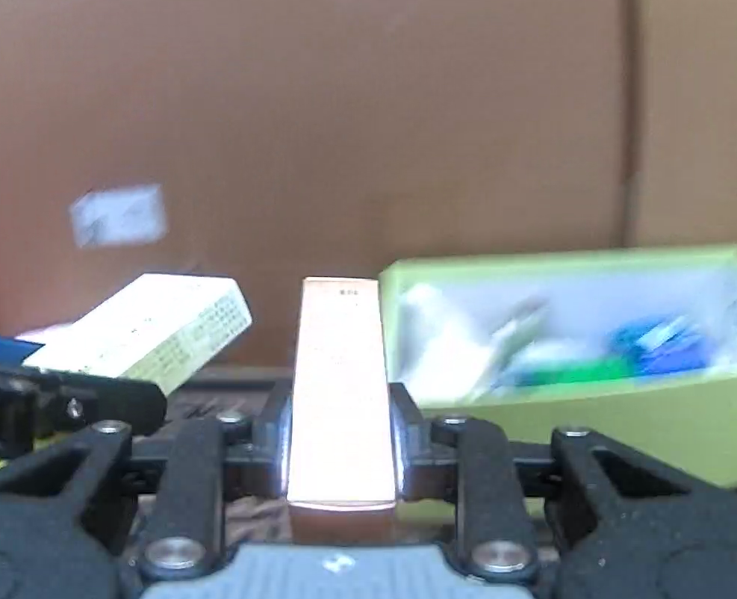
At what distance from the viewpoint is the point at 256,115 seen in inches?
14.42

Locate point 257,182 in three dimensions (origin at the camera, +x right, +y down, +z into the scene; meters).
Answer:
(-0.080, -0.084, 0.388)

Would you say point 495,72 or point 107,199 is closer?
point 495,72

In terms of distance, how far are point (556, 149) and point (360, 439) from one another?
32.0 centimetres

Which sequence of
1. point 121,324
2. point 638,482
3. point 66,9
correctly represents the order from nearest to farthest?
point 638,482 < point 121,324 < point 66,9

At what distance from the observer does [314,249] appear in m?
0.41

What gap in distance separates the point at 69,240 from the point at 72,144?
3.30 inches

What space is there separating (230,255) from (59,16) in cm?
23.7

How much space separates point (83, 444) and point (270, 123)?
0.33m

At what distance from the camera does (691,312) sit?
1.236 ft

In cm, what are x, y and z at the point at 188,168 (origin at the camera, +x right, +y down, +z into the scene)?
(-13.2, -9.6, 38.6)

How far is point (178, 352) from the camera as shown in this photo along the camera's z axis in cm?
18.9

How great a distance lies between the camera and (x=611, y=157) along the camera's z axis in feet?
1.18

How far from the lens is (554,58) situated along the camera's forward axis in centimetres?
33.5

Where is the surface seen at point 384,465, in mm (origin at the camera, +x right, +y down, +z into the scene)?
(3, 29, 95)

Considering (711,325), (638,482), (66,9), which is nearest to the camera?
(638,482)

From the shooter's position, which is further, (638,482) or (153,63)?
(153,63)

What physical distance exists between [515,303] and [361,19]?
0.731 ft

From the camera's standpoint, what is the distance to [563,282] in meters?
0.38

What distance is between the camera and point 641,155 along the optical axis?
0.35m

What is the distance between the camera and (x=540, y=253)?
0.40 meters

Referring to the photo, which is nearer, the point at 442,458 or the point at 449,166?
the point at 442,458

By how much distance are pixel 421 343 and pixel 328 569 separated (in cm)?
30.0
